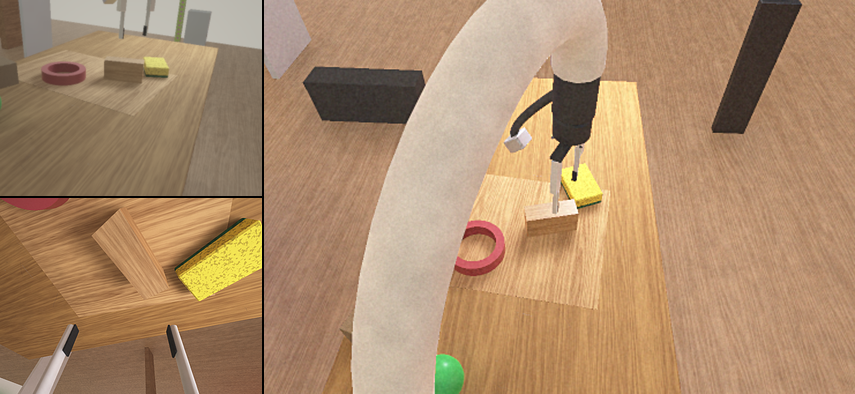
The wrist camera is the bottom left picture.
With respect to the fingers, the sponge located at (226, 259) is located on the right.
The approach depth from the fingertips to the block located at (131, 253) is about 6.4 cm.
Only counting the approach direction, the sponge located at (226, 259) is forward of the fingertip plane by 8.2 cm.
